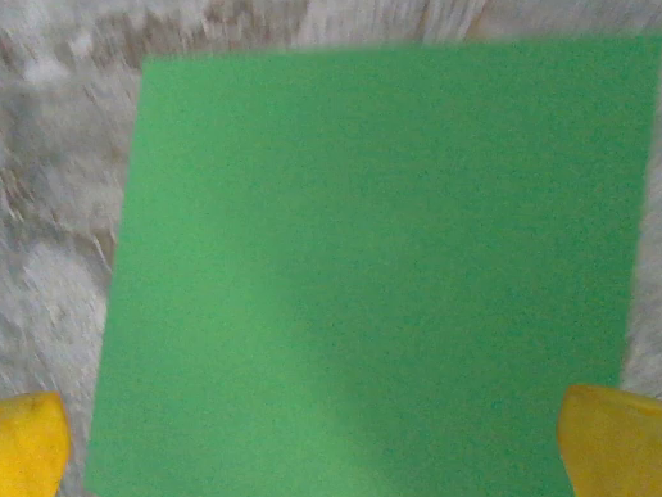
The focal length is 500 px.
Question: Relative to the gripper, how far over to the left or right is the green paper at pixel <376, 252>?
Answer: 2.2 centimetres to the right

Question: The green paper at pixel <376, 252>: still ahead of the fingertips after they advance 4 centimetres in the direction they face? (yes/no)
Answer: yes

